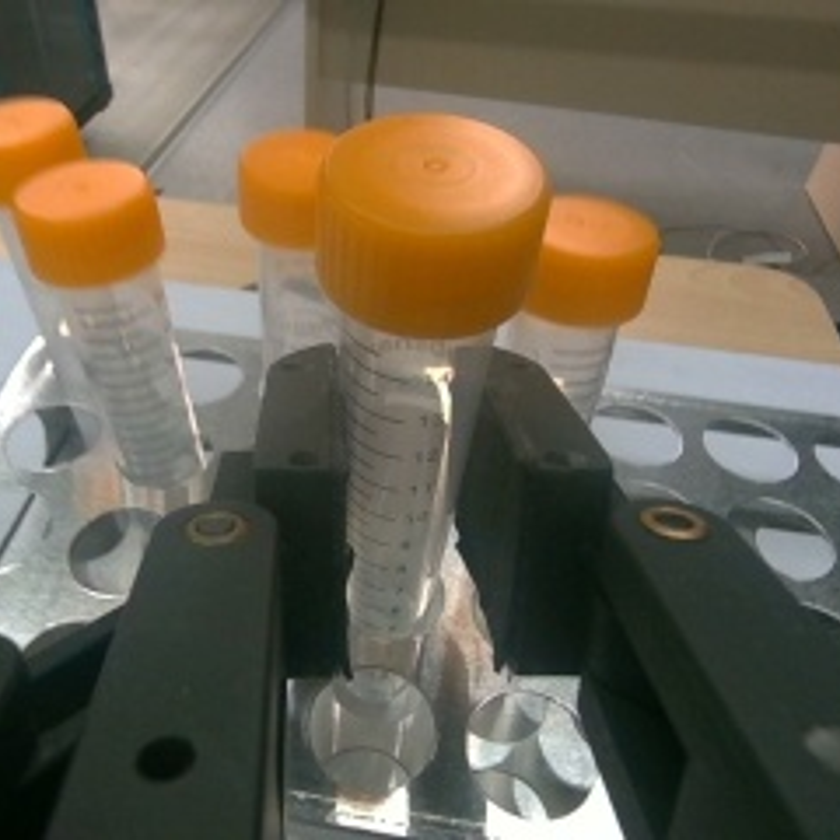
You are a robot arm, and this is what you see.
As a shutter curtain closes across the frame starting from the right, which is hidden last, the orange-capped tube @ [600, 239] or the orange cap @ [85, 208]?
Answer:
the orange cap
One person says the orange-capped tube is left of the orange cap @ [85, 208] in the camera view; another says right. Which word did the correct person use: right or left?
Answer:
right
